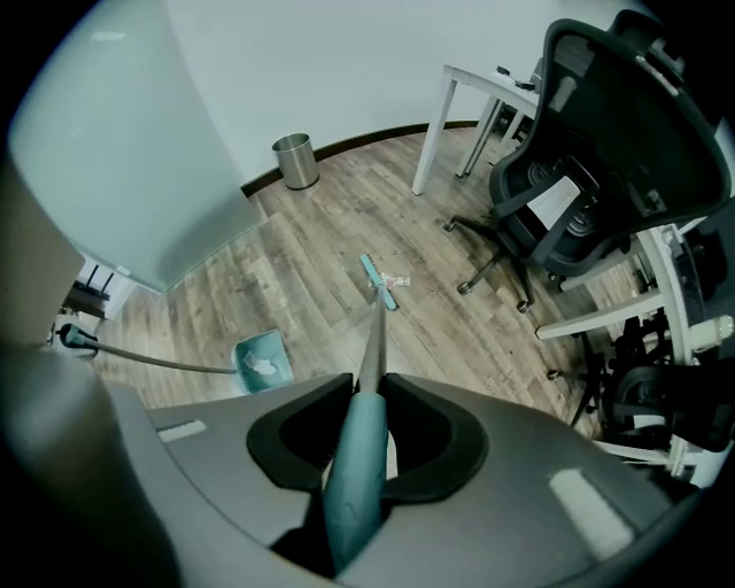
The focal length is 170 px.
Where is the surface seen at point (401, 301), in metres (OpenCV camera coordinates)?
(0.141, 0.057, 0.789)

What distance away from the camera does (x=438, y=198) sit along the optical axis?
1.027m

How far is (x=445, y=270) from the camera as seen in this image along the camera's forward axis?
0.849 meters

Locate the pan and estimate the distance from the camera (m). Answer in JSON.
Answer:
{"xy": [261, 360], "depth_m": 0.669}

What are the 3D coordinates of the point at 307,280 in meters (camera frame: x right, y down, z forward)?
(-0.309, -0.041, 0.808)

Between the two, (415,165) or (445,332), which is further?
(415,165)

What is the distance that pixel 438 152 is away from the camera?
1.247 m

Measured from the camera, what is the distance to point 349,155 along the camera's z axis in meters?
1.168

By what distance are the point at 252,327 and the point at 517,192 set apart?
48.65 inches

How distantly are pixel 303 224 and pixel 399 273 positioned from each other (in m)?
0.607

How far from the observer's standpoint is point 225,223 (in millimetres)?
771

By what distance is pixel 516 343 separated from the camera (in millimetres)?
727

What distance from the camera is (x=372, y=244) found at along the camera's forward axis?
0.886 metres

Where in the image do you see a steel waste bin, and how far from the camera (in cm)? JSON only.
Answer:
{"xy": [296, 160], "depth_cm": 84.3}

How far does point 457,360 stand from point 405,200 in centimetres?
94.5

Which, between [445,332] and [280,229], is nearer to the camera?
[445,332]

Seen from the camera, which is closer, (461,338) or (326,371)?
(326,371)

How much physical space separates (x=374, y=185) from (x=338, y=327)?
0.924 m

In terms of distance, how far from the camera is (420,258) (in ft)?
2.842
